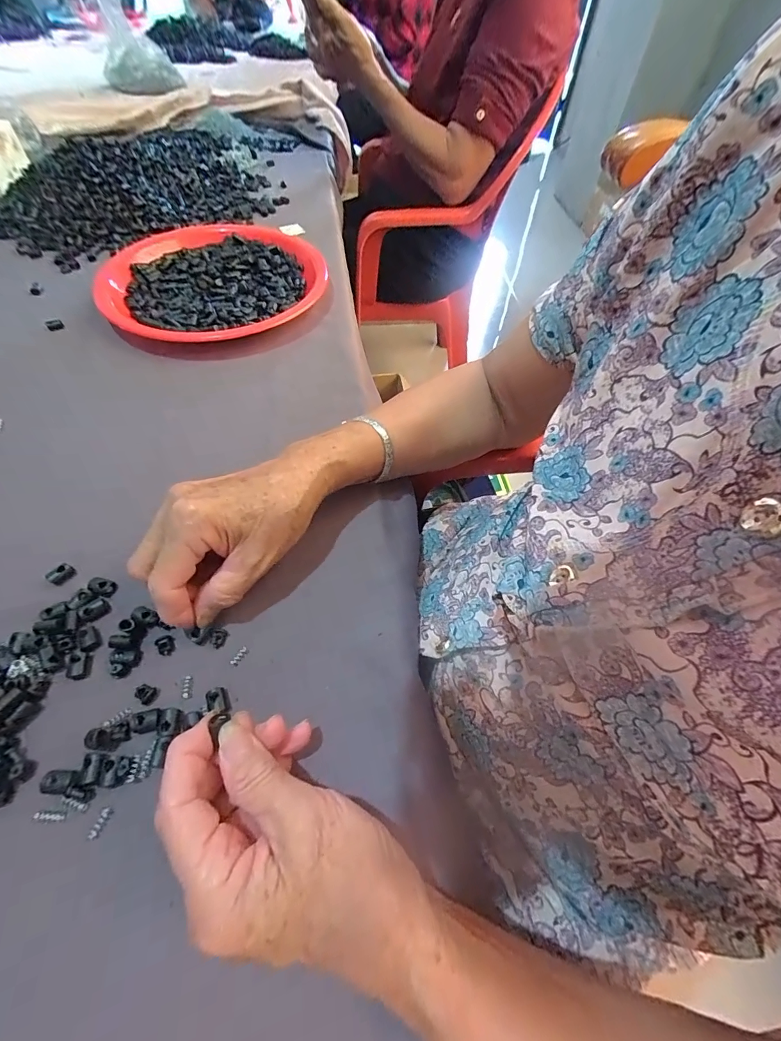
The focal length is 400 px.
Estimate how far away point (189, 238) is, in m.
0.469
